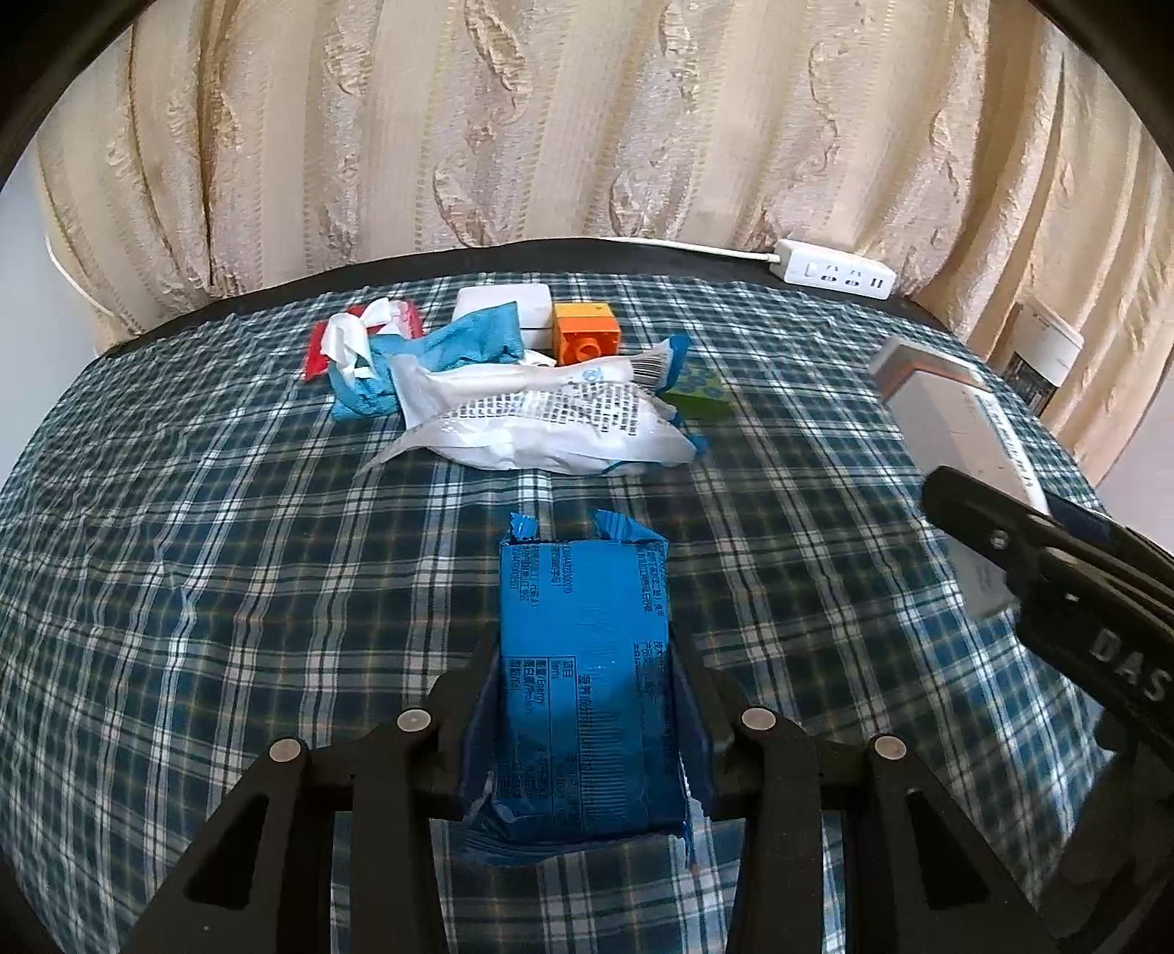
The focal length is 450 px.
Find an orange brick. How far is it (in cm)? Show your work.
Pixel: (584, 335)
Endpoints: (553, 335), (620, 329)
Span in the image = sqrt((620 - 553)**2 + (335 - 329)**2) = 67 px
Real span ~ 3.5 cm
Distance = focal length * real span / span in the image = 450 * 3.5 / 67 = 23.5 cm
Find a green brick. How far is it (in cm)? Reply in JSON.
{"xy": [698, 390], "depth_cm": 22.0}
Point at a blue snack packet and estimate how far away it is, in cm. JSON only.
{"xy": [584, 661], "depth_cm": 10.2}
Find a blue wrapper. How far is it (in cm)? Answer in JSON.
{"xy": [456, 353], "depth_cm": 19.6}
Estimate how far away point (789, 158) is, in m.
0.32
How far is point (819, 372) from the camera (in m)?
0.28
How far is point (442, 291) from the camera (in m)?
0.32
